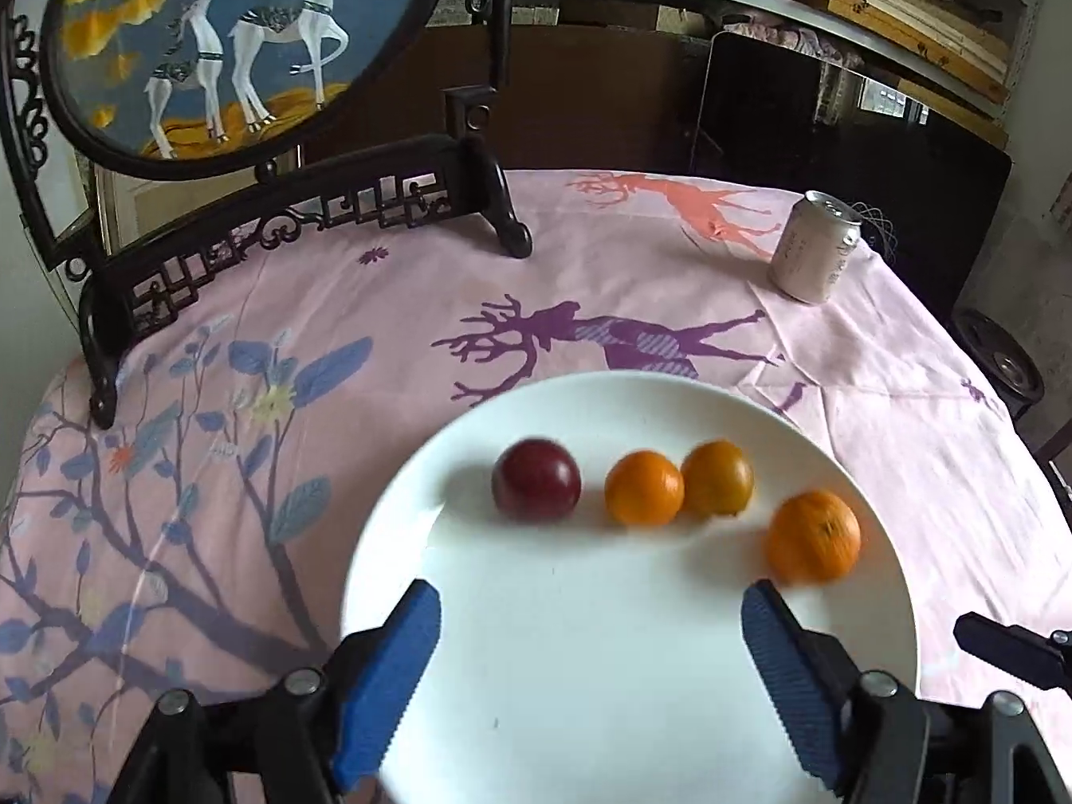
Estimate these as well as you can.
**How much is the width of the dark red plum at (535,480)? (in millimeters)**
Roughly 38 mm

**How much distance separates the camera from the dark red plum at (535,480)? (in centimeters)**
Roughly 20.7 cm

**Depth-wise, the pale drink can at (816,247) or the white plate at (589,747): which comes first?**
The white plate

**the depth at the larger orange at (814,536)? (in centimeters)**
Roughly 20.5 cm

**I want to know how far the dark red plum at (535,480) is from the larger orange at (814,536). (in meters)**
Roughly 0.128 m

